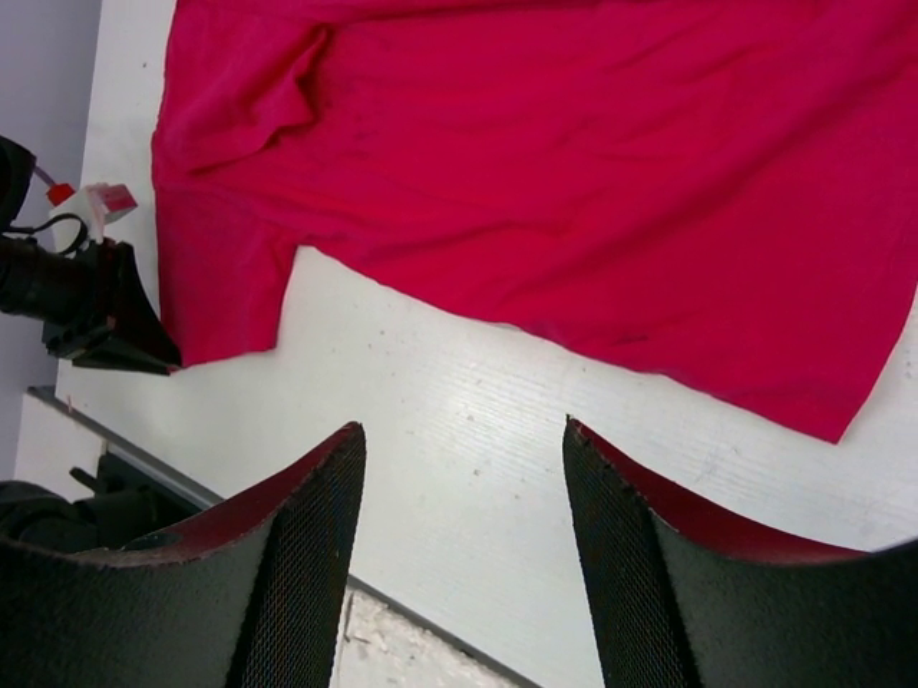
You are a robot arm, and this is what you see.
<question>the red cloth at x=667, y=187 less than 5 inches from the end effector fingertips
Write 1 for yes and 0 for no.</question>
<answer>0</answer>
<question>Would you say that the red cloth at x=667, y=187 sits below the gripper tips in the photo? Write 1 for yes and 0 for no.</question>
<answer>0</answer>
